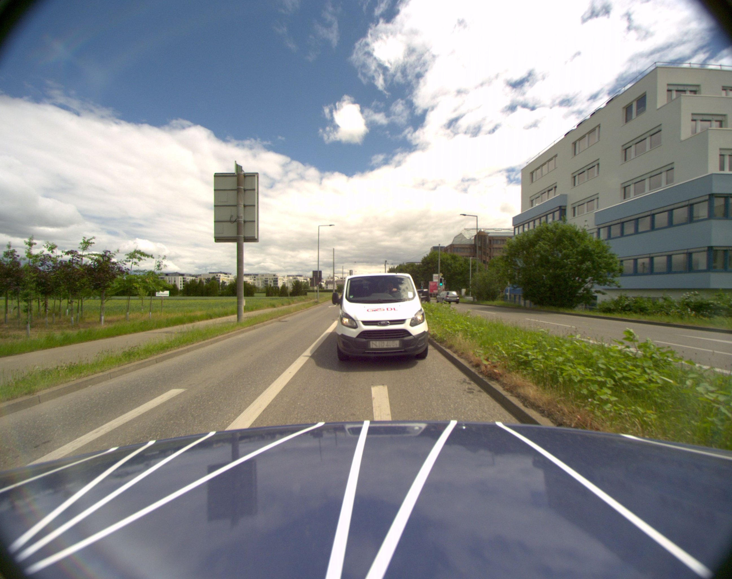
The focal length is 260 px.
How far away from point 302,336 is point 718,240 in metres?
28.6

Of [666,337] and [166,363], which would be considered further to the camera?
[666,337]

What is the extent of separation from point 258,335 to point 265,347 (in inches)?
99.1

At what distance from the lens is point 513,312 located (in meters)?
17.4

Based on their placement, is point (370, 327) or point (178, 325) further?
point (178, 325)

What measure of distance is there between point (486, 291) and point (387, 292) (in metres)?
23.2

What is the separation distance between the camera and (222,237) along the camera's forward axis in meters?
12.7

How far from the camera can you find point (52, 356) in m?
9.04

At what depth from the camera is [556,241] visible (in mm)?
18400

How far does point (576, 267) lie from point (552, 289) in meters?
2.57

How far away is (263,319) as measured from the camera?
503 inches

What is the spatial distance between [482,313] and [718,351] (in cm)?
1092

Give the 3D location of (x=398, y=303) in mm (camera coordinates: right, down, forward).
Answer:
(667, 244, 5551)

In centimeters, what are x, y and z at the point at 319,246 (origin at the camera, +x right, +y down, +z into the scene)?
(-628, -601, 3358)

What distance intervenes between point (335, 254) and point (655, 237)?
48298mm

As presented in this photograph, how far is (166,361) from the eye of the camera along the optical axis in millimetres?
6060

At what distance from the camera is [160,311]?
24.5m

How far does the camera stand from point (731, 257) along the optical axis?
21315 millimetres

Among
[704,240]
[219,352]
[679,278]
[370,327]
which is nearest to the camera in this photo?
[370,327]

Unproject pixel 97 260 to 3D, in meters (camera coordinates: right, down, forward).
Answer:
(-19.58, -2.29, 18.63)

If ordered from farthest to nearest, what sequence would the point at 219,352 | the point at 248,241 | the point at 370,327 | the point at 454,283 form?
1. the point at 454,283
2. the point at 248,241
3. the point at 219,352
4. the point at 370,327

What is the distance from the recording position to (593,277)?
15277 mm

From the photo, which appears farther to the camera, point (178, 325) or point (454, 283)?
point (454, 283)
